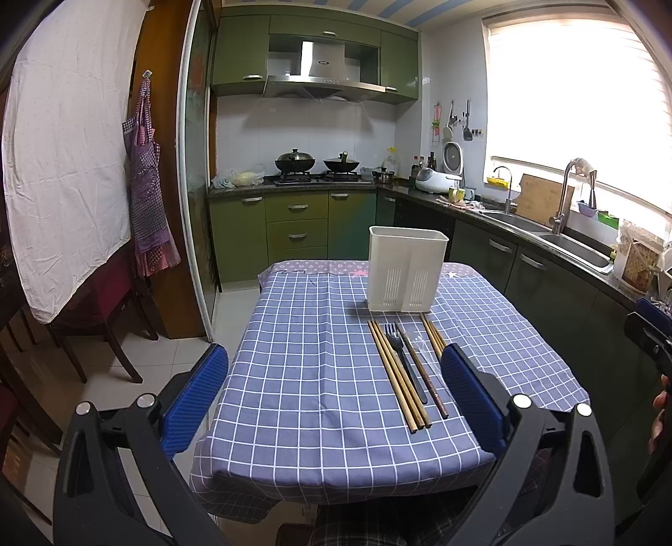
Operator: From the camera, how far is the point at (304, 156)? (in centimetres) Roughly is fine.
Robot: I'd say 189 cm.
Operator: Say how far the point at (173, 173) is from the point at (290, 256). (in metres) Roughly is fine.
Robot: I get 1.14 m.
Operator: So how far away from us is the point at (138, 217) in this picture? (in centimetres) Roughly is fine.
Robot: 97 cm or so.
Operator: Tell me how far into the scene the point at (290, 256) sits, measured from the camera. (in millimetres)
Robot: It's 2013 mm away.
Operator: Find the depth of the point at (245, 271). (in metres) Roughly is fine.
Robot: It's about 1.96 m away.
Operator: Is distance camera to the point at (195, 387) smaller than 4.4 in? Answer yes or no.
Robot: Yes
